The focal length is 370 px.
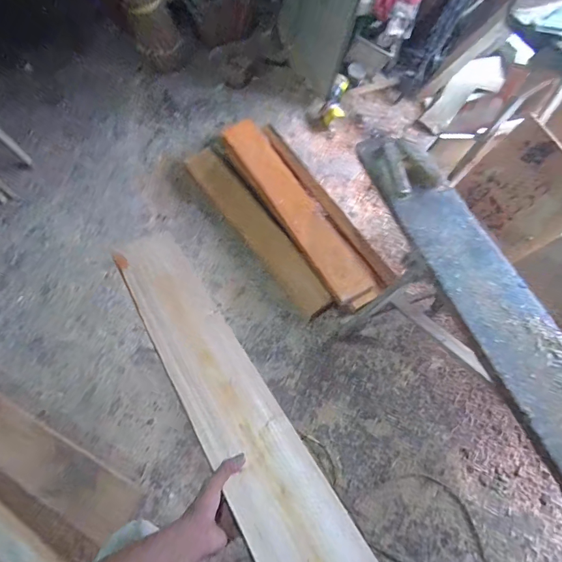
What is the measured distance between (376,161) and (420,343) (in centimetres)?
78.3

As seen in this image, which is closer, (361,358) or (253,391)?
(253,391)

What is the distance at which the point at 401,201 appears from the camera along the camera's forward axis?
1.079 metres

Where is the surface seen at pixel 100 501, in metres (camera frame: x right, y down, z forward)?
(-0.612, 0.744, 1.258)

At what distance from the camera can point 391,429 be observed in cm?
138.2

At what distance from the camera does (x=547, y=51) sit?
1501mm

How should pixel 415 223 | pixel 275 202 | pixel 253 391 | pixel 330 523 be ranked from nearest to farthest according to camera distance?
1. pixel 330 523
2. pixel 253 391
3. pixel 415 223
4. pixel 275 202

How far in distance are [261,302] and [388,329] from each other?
54.4cm

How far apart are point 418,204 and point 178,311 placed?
73.4cm

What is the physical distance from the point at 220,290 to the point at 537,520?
1.428m

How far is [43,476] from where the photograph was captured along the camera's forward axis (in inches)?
50.38

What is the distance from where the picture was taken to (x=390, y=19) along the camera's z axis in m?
1.889

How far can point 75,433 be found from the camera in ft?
4.383

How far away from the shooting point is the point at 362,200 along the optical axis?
1.851 meters

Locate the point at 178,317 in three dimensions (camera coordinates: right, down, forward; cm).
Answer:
(-23.5, 8.4, 85.0)

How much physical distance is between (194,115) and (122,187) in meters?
0.608

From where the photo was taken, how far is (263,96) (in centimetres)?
229.7

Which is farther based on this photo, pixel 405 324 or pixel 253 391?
pixel 405 324

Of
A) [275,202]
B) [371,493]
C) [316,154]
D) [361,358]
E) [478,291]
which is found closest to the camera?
[478,291]

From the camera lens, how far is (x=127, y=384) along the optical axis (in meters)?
1.395

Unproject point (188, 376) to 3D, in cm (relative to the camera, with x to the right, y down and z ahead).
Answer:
(-18.6, 19.2, 74.6)

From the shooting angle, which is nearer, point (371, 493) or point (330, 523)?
point (330, 523)

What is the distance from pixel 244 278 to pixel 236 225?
0.882 ft
